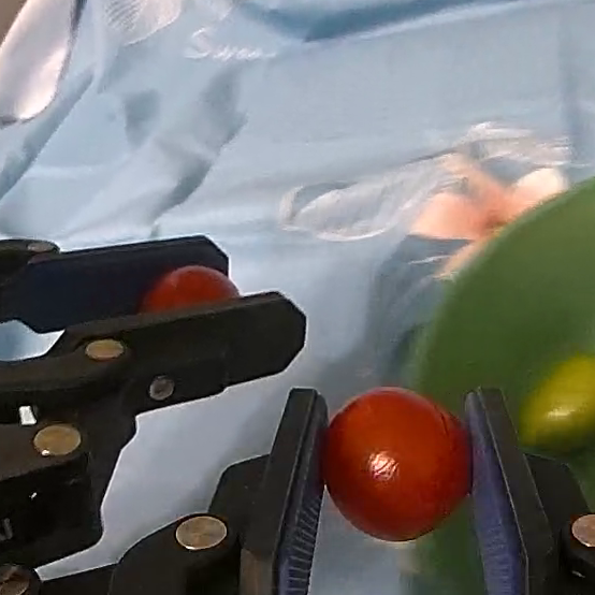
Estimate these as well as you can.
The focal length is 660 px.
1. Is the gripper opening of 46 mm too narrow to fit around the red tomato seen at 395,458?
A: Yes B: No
B
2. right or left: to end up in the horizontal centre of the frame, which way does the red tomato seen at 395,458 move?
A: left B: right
A
